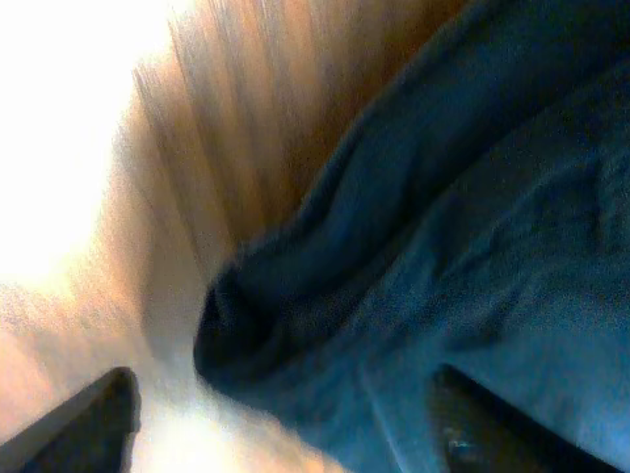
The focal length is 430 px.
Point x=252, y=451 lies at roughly 14.6 cm from the camera.
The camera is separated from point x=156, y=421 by 12.4 cm.
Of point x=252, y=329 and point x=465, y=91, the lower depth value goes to point x=465, y=91.
